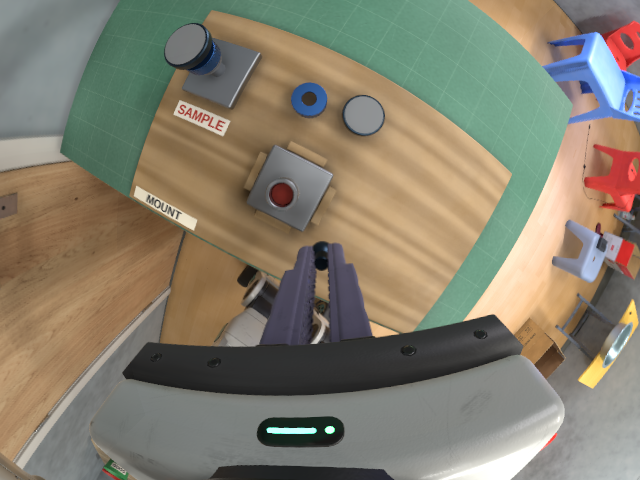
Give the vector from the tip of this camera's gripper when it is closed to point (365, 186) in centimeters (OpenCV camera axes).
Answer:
(5.1, -7.6, 8.3)

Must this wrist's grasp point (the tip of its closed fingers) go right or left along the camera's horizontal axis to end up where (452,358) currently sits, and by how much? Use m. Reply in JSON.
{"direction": "right", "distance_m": 0.035}

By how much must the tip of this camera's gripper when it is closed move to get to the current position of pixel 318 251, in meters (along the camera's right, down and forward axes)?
(-0.003, -0.006, 0.001)

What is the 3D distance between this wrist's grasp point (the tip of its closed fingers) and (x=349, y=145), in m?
0.14

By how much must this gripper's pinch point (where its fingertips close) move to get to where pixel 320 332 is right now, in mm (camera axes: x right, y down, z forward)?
(0, 293, 615)

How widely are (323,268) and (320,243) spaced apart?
25 millimetres

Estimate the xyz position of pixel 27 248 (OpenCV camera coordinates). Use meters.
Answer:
(-0.590, 0.017, 0.278)

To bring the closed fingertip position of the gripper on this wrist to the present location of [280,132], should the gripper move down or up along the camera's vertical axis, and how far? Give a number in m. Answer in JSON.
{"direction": "up", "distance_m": 0.136}

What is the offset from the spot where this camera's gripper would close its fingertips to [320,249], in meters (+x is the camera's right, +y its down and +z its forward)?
(-0.001, -0.007, 0.002)

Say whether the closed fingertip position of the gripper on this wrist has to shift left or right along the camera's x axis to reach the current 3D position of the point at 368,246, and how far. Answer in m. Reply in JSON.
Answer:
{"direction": "right", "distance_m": 0.058}

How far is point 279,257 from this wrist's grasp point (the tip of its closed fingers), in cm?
12.2

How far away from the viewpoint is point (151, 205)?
0.976ft

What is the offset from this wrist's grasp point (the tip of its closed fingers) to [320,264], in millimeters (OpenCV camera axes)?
(-1, 4, -11)

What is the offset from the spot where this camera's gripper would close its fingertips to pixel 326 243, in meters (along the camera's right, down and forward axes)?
(0.004, -0.012, 0.007)

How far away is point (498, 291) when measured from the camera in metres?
1.30

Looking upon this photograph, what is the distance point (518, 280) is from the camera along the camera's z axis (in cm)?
128.1

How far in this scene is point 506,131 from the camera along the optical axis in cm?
27.3

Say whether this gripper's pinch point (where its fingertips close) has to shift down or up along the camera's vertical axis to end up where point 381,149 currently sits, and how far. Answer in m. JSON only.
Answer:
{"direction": "up", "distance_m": 0.118}
